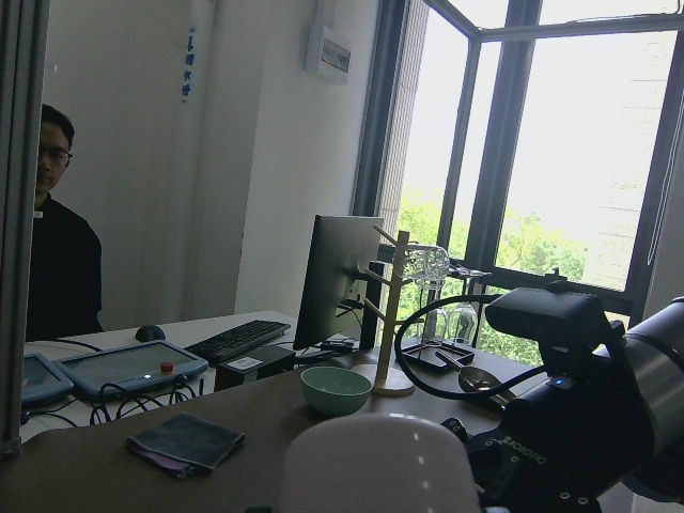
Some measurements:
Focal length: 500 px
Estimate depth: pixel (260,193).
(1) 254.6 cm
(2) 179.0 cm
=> 1
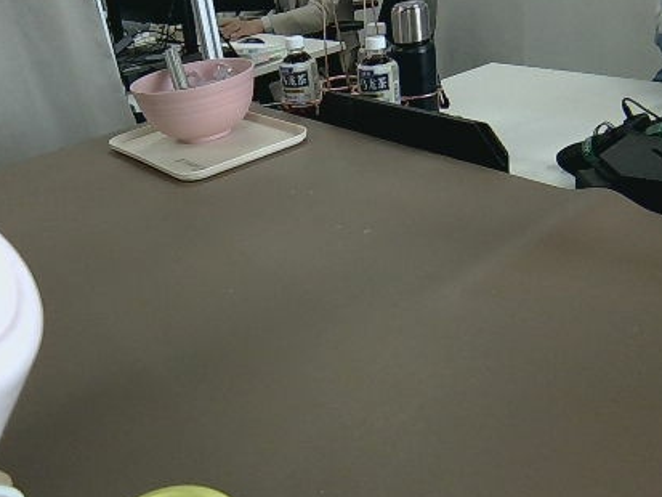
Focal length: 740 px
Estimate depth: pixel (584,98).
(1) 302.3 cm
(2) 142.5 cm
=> 2
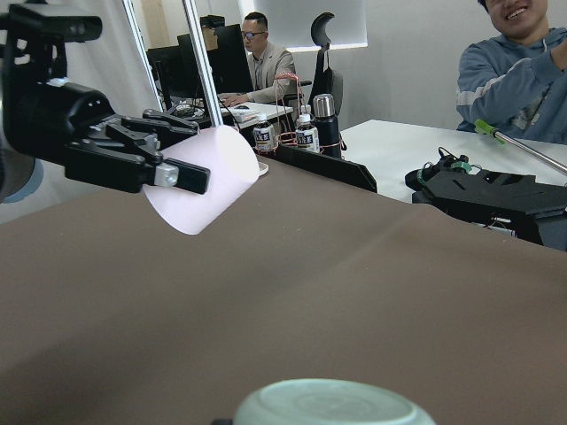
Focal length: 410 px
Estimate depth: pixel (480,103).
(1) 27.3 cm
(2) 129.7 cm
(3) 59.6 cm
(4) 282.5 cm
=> 2
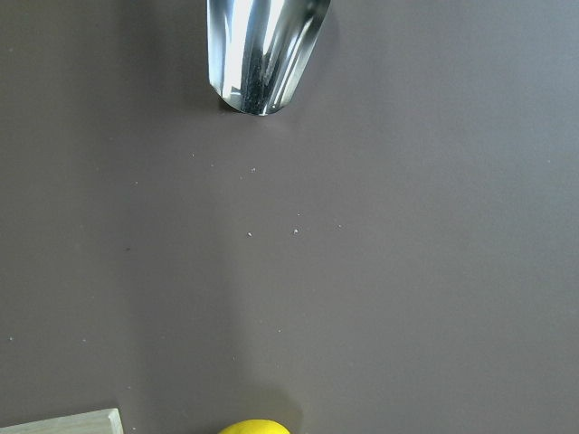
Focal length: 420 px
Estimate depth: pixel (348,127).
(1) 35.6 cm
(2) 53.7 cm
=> 1
